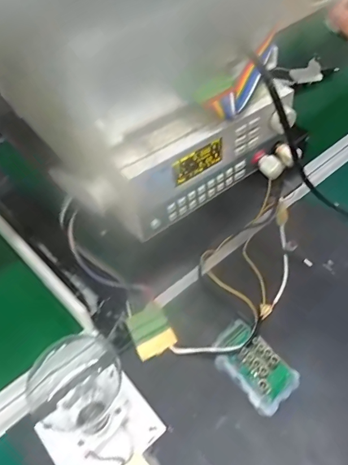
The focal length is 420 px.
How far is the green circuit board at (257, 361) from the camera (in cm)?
43.5
